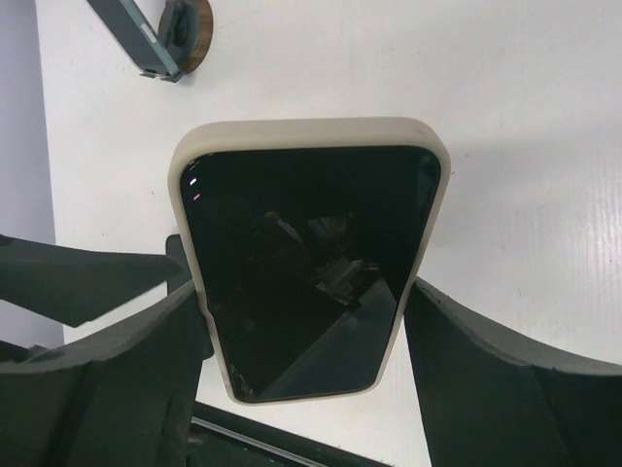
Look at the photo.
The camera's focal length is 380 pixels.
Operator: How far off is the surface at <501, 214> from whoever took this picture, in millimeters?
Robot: It's about 280mm away.
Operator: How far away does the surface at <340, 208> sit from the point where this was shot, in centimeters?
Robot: Roughly 11.1cm.
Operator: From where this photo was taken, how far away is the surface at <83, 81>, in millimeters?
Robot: About 583mm.
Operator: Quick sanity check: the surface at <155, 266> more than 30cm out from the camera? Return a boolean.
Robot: False
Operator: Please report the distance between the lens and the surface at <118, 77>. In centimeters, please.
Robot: Roughly 53.2cm from the viewpoint.
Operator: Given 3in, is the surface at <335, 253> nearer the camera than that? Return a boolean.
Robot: False
